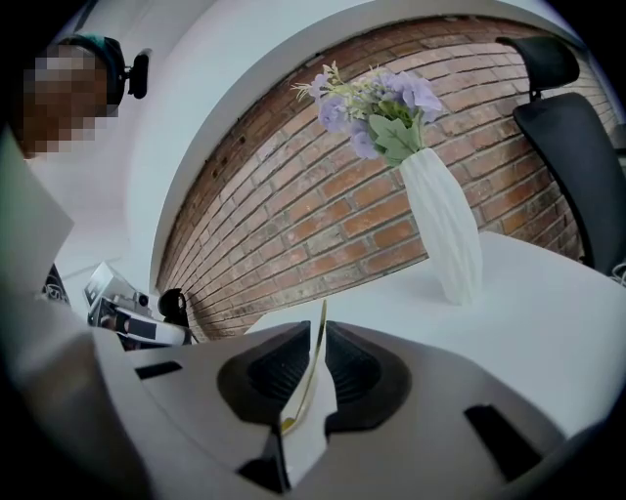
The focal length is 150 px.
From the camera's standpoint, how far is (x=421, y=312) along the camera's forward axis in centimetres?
20.3

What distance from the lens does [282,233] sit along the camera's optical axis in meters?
0.473

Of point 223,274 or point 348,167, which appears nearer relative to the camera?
point 348,167

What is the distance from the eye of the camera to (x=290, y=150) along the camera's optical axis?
1.288 ft

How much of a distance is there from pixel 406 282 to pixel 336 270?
0.196 m

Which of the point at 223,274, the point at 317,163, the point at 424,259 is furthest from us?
the point at 223,274

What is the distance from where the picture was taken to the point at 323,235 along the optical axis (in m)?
0.423

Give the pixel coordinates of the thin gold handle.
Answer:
(315, 361)

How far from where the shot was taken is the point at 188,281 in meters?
0.881

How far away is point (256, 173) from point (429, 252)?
1.723 ft

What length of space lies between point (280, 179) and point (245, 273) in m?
0.411

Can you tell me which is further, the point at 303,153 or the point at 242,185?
the point at 242,185

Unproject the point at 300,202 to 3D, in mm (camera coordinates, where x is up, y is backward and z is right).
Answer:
(140, -422, -41)

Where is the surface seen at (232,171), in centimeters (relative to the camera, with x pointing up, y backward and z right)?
(30.4, -48.8, -31.8)

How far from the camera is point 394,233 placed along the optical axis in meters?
0.351

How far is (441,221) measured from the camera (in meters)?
0.148

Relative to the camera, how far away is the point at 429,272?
27.5 cm

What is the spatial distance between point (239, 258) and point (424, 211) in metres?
0.629
